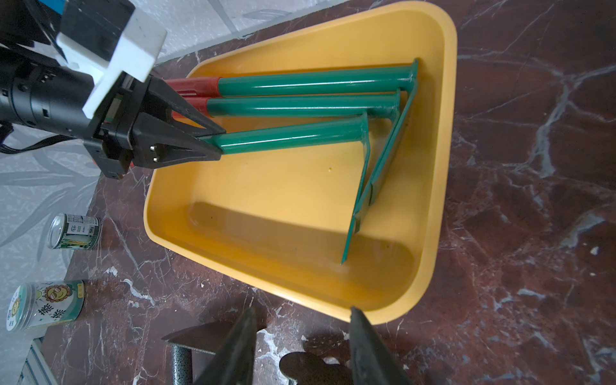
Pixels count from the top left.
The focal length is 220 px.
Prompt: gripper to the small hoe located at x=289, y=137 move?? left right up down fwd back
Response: 14 mm left, then 36 mm up, then 165 mm forward

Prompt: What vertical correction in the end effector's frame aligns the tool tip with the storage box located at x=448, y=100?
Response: 75 mm up

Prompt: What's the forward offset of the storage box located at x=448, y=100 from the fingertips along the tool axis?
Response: 98 mm

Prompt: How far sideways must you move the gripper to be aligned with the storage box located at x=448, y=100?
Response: 100 mm right

